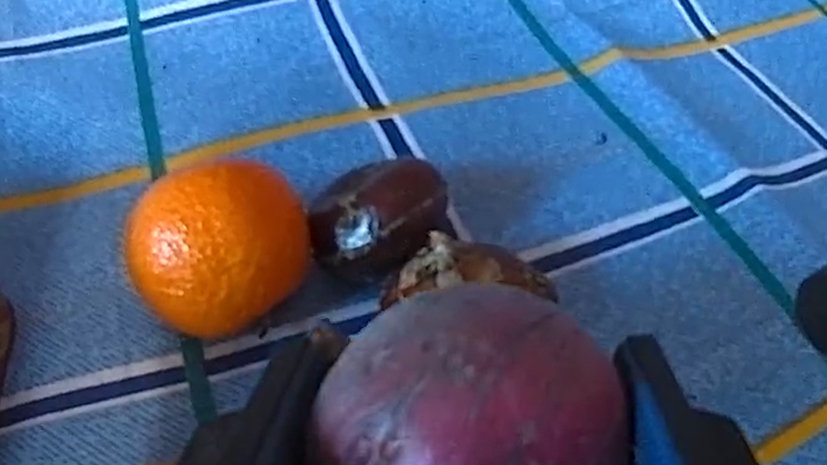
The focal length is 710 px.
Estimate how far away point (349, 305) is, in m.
0.180
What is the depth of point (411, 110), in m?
0.245
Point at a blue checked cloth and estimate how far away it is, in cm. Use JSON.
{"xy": [670, 64], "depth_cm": 27.8}
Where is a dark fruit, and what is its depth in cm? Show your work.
Pixel: (381, 210)
Edge pixels: (316, 257), (440, 174)
Size in pixels = sqrt((440 - 316)**2 + (257 - 174)**2) = 149 px
Real size ~ 3.8 cm
Depth = focal length * real size / size in pixels = 710 * 3.8 / 149 = 18.1 cm
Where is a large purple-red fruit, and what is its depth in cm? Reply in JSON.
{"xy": [471, 424], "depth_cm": 8.8}
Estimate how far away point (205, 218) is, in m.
0.150
